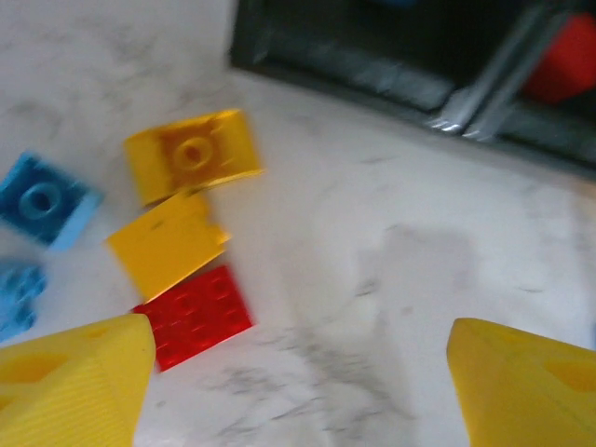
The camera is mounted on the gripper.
How far is the yellow lego at (206, 151) from where the fingertips are, in centimeters?
Answer:
10.6 centimetres.
Is my end effector aligned on the yellow brick at (172, 239) inside 2 centimetres? (yes/no)
Answer:
no
Could you estimate how far the yellow brick at (172, 239) is from the camera, in centimeters?
Answer:
That's 15.5 centimetres.
